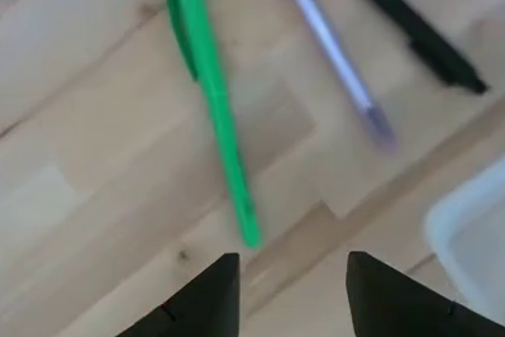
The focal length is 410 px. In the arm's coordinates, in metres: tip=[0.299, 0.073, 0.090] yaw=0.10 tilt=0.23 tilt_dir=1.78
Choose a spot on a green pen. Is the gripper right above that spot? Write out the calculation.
Green pen: pixel (191, 22)
Where the gripper would land: (290, 217)
Error right in the picture ≈ -0.047 m
Error up in the picture ≈ 0.091 m
Picture right, in the arm's axes = (cos(yaw), sin(yaw)) = (cos(0.10), sin(0.10)) = (0.995, 0.100)
Picture up, in the arm's axes = (-sin(yaw), cos(yaw)) = (-0.100, 0.995)
Move = error right * picture right + error up * picture up = -0.047 * (0.995, 0.100) + 0.091 * (-0.100, 0.995) = (-0.056, 0.086) m
New position = tip + move = (0.299, 0.073) + (-0.056, 0.086) = (0.243, 0.159) m
Distance to move = sqrt((-0.056)^2 + 0.086^2) = 0.103 m
Lined up (within 0.02 m)? 0.103 >= 0.02, so no
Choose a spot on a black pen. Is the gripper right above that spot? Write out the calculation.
Black pen: pixel (436, 52)
Where the gripper would land: (290, 217)
Error right in the picture ≈ 0.065 m
Error up in the picture ≈ 0.079 m
Picture right, in the arm's axes = (cos(yaw), sin(yaw)) = (cos(0.10), sin(0.10)) = (0.995, 0.100)
Picture up, in the arm's axes = (-sin(yaw), cos(yaw)) = (-0.100, 0.995)
Move = error right * picture right + error up * picture up = 0.065 * (0.995, 0.100) + 0.079 * (-0.100, 0.995) = (0.057, 0.085) m
New position = tip + move = (0.299, 0.073) + (0.057, 0.085) = (0.356, 0.158) m
Distance to move = sqrt(0.057^2 + 0.085^2) = 0.102 m
Lined up (within 0.02 m)? 0.102 >= 0.02, so no
